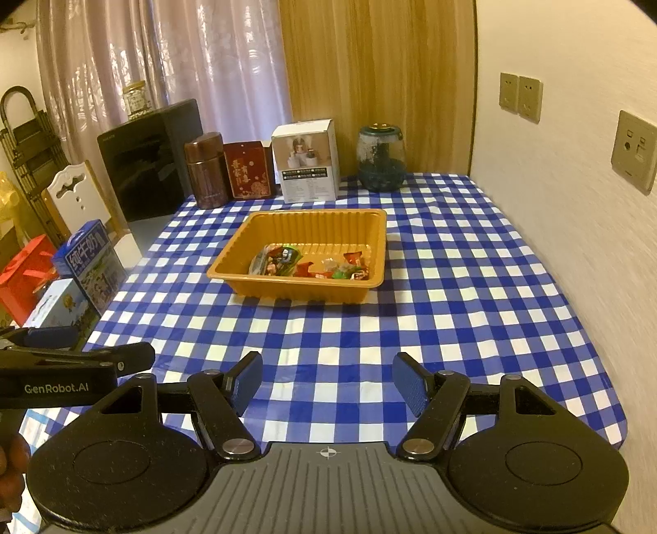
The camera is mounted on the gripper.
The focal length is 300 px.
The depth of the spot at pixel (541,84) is 37.7 centimeters.
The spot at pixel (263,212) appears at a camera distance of 60.3 centimeters.
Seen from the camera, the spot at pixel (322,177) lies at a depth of 70.5 centimeters.
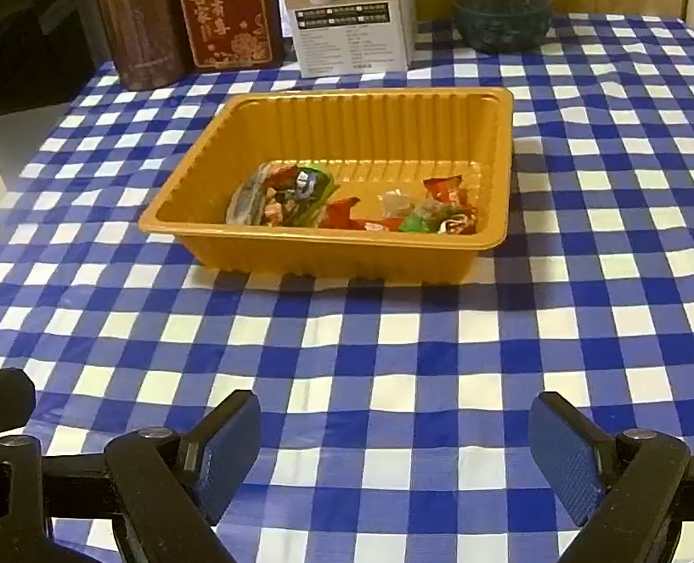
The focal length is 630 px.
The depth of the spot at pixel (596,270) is 45.3 centimeters.
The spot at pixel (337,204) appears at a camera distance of 49.4 centimeters.
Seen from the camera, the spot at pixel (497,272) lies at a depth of 46.8 centimeters.
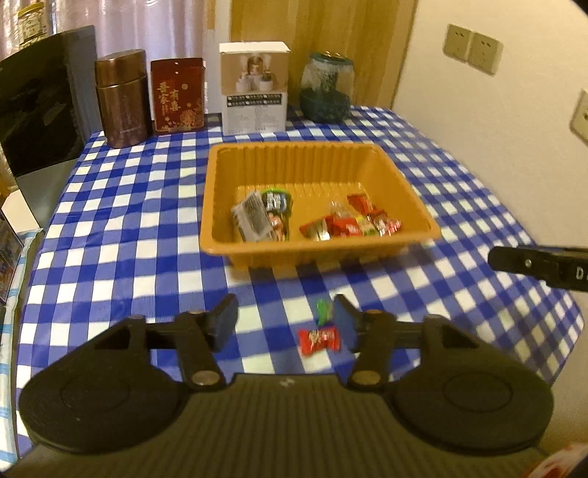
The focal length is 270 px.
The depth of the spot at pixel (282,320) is 27.4 centimeters.
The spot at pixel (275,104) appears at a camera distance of 51.5 centimeters.
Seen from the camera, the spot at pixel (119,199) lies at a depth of 37.2 centimeters.
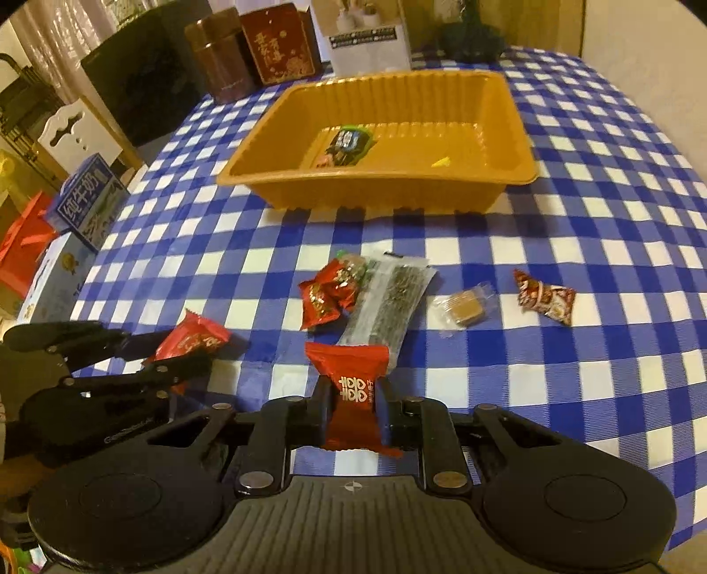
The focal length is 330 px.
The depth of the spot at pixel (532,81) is 38.7 centimeters.
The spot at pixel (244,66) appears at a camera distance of 47.9 centimeters.
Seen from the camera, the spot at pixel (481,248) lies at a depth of 25.2 centimeters.
